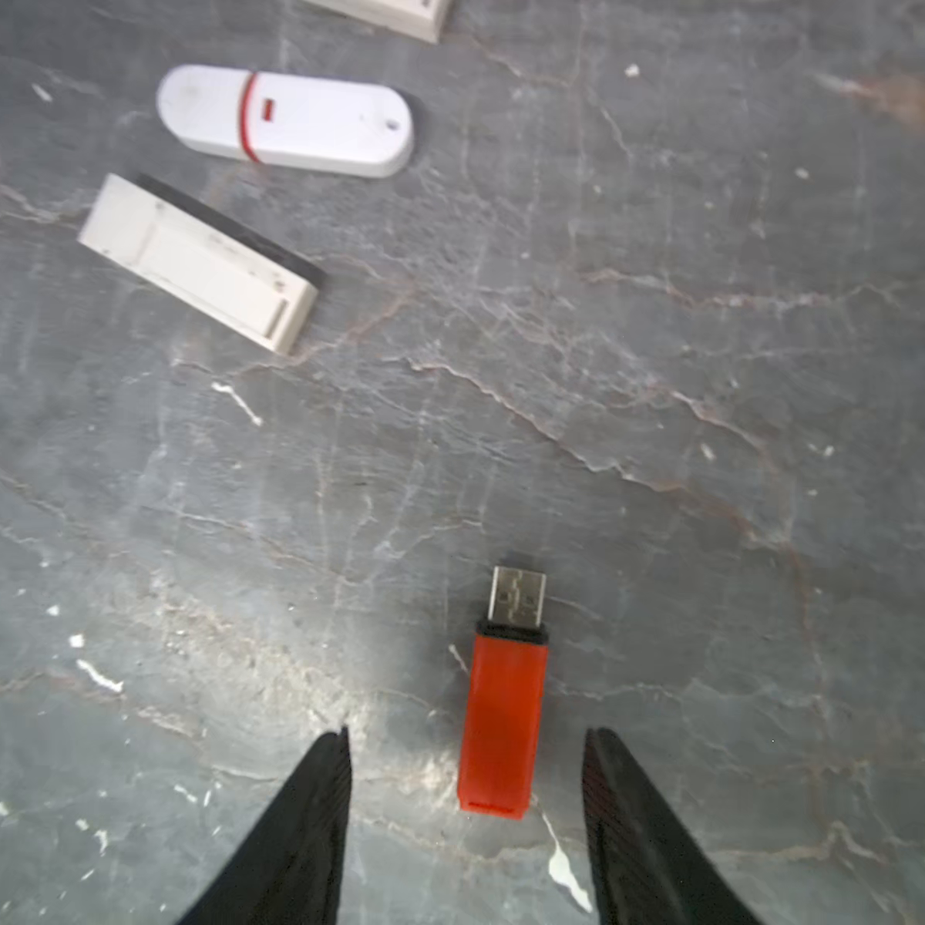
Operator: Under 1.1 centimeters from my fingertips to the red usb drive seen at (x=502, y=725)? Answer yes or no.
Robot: no
